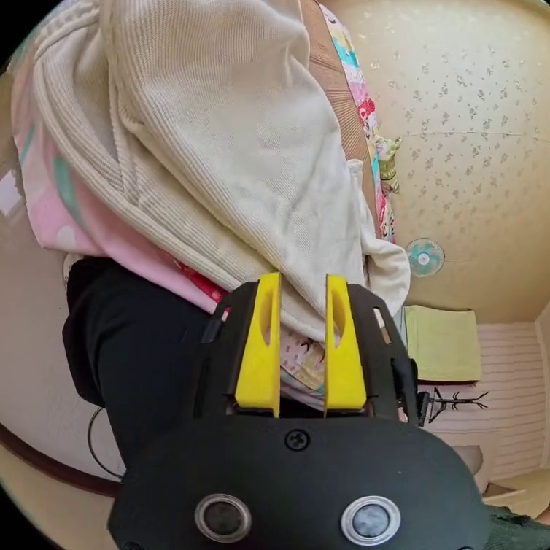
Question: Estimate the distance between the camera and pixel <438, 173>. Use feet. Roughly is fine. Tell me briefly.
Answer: Somewhere near 4 feet.

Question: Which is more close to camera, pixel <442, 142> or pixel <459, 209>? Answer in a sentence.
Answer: The closer one is pixel <442, 142>.

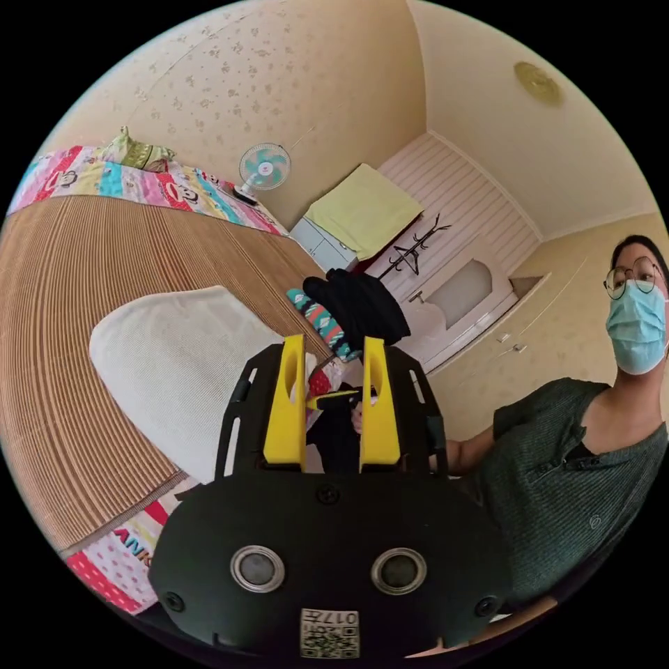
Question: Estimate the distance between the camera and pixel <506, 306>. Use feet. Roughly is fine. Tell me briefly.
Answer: Somewhere near 7 feet.

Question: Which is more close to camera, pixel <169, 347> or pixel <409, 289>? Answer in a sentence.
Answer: The closer one is pixel <169, 347>.

